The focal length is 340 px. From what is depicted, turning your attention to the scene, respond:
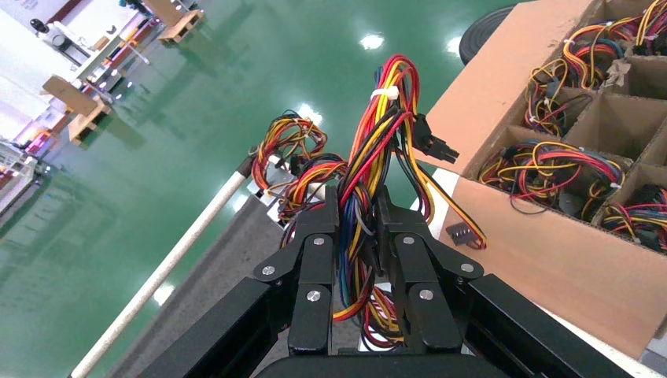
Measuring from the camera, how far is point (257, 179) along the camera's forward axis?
0.562m

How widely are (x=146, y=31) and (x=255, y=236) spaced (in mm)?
6748

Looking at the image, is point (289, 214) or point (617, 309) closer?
point (617, 309)

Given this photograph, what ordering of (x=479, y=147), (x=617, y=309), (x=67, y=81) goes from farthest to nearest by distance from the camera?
(x=67, y=81) > (x=479, y=147) > (x=617, y=309)

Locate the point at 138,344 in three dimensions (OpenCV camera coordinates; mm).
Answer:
(-439, 341, 763)

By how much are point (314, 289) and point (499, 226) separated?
401mm

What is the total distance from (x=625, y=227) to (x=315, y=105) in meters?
2.691

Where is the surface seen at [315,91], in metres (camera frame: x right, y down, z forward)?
(-0.168, -0.881, 2.982)

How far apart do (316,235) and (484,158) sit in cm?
43.4

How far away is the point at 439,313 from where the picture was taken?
89 millimetres

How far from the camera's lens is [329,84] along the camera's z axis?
115.37 inches

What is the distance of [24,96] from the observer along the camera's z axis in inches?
215.56

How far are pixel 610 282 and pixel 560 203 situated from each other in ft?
0.392

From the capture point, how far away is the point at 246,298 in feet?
0.317

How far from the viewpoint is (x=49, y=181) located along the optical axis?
4755 mm

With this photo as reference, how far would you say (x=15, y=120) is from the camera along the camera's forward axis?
550.2 centimetres

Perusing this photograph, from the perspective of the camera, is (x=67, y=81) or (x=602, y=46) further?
(x=67, y=81)

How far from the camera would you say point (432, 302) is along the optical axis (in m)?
0.093

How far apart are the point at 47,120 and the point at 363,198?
753.8 centimetres

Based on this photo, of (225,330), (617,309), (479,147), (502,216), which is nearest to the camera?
(225,330)

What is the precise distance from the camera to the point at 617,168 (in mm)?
379

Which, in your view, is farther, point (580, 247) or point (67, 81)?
point (67, 81)

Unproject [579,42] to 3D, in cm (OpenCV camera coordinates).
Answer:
(37.1, -22.8, 51.3)
